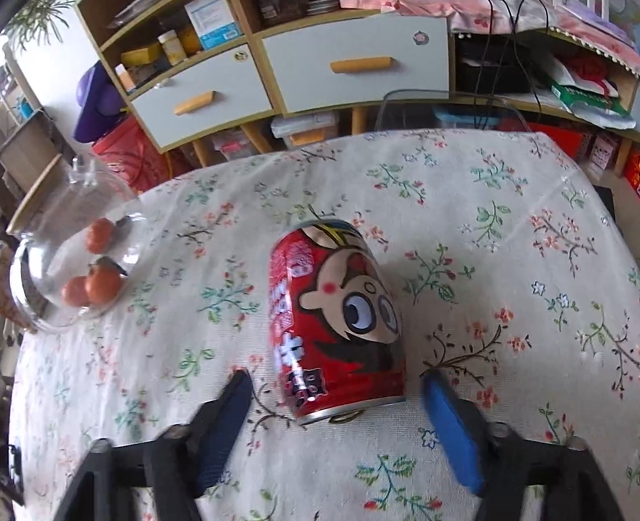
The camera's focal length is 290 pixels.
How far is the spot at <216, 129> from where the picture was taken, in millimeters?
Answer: 659 mm.
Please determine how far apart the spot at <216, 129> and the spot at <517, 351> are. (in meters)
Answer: 0.763 m.
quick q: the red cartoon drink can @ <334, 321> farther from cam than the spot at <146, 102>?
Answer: No.
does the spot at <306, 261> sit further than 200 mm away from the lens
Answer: No.
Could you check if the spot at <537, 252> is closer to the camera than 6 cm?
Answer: No.
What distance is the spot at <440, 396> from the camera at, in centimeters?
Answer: 8.4 cm.
